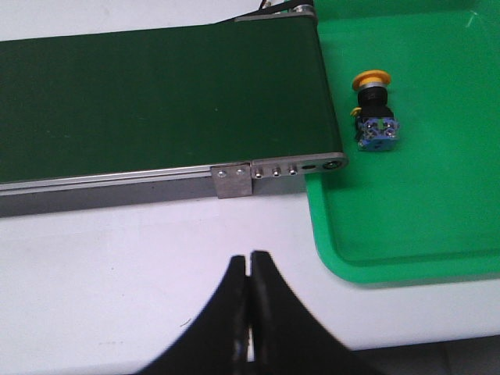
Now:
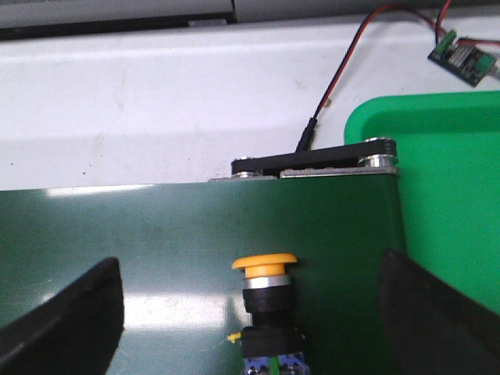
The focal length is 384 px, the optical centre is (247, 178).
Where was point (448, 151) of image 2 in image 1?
[355, 29]
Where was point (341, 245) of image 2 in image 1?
[278, 58]
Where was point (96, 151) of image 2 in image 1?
hidden
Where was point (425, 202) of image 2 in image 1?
[340, 61]
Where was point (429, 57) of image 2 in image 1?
out of view
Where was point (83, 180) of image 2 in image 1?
hidden
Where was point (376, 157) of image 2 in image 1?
[300, 7]
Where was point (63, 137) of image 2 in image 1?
[62, 32]
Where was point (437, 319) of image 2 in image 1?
on the gripper
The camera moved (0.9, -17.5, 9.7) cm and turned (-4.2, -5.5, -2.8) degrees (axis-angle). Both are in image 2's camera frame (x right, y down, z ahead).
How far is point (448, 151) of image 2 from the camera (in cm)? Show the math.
Same point in image 1: (355, 29)
Lens distortion: small
Without the rotation = (355, 29) rotated by (4.2, 5.5, 2.8) degrees = (409, -3)
Shift in y = -3 − 151 = -154 px
Pixels from centre = -3 − 178 = -181 px
Depth = (focal length × move down − pixels from centre × move ahead) / shift = (384 × (-17.5) − (-181) × 9.7) / (-154) = (-6720 − (-1755.7)) / (-154) = -4964.3 / (-154) = 32.2 cm
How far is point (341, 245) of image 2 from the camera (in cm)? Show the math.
Same point in image 1: (278, 58)
Lens distortion: small
Without the rotation = (278, 58) rotated by (4.2, 5.5, 2.8) degrees = (324, 27)
Shift in y = 27 − 245 = -218 px
Pixels from centre = 27 − 178 = -151 px
Depth = (focal length × move down − pixels from centre × move ahead) / shift = (384 × (-17.5) − (-151) × 9.7) / (-218) = (-6720 − (-1464.7)) / (-218) = -5255.3 / (-218) = 24.1 cm
